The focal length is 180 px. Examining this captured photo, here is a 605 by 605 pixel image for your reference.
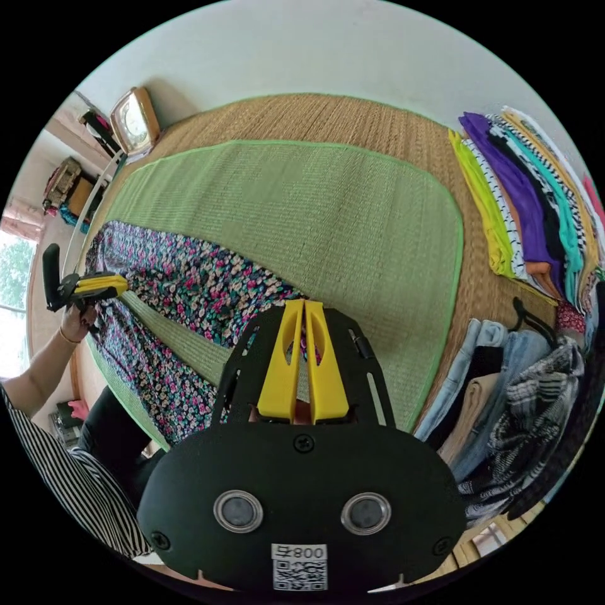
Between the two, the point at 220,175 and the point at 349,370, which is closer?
the point at 349,370

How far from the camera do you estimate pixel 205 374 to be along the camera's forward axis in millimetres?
225

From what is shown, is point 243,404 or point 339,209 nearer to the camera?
point 243,404

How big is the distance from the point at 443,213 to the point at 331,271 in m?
0.201

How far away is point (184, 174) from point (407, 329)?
520 millimetres

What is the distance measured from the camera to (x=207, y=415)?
21.4 centimetres

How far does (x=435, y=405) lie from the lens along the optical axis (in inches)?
6.80

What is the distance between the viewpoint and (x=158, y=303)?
239 millimetres

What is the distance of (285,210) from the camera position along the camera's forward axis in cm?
22.8

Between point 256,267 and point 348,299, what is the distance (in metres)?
0.123

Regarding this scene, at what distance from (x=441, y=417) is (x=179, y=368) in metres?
0.380

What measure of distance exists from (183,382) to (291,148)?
0.434 meters

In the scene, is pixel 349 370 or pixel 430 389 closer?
pixel 349 370

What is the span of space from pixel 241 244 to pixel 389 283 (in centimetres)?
20.5

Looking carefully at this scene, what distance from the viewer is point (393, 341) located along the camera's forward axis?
193 millimetres

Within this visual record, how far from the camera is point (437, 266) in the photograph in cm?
19.0

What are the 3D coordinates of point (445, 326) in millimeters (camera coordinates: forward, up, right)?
(183, -23, 181)

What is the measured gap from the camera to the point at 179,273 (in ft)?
0.802

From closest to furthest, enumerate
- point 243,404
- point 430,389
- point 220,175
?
point 243,404, point 430,389, point 220,175

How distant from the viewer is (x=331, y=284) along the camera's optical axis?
0.688 feet

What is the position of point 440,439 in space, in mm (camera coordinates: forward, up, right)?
(135, -155, 161)

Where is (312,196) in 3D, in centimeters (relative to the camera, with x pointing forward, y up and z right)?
(22.2, 15.8, 1.3)

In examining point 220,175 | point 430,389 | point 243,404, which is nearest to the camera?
point 243,404
